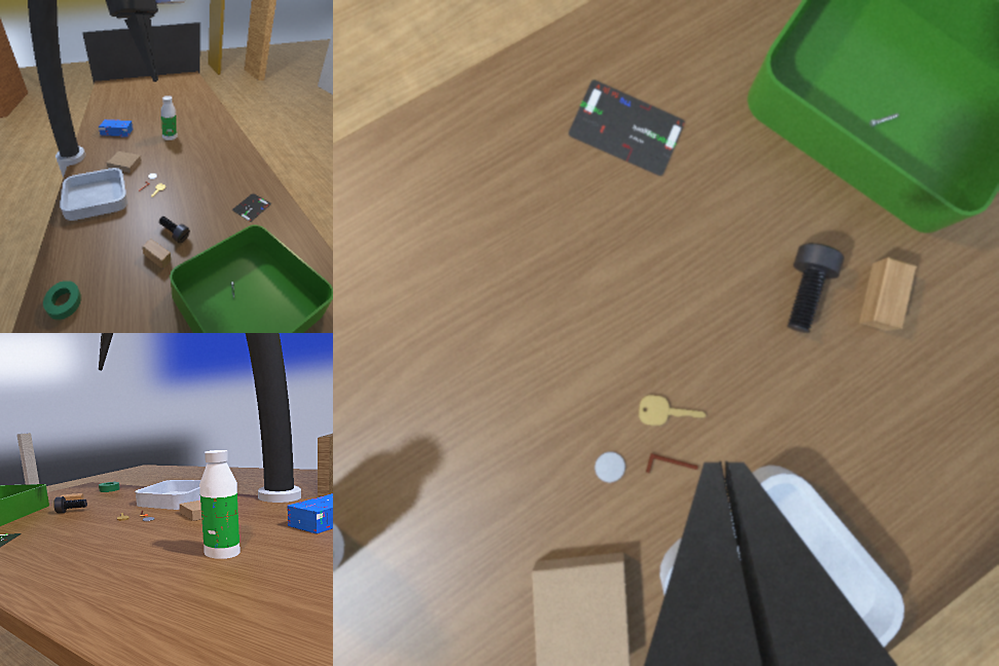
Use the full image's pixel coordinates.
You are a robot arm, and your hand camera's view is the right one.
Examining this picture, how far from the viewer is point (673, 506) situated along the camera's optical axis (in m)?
0.415

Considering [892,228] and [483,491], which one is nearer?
[483,491]

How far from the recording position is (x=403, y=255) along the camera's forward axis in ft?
1.327

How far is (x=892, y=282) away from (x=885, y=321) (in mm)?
33

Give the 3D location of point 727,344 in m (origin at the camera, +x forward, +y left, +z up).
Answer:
(0.427, -0.051, -0.009)

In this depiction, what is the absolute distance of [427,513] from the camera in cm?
39.5

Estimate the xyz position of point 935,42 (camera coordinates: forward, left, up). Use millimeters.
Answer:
(460, -244, 263)

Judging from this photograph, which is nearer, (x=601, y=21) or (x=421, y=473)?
(x=421, y=473)

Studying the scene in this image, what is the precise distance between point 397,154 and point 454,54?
84.4 centimetres

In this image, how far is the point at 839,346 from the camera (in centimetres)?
43.7

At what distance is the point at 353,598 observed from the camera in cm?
38.6

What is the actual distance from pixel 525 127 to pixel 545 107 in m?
0.024

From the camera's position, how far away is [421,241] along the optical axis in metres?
0.407

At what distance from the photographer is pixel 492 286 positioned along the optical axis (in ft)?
1.346

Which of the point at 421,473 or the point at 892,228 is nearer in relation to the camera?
the point at 421,473

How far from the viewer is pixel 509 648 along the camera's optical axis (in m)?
0.395

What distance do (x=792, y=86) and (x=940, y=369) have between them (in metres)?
0.280
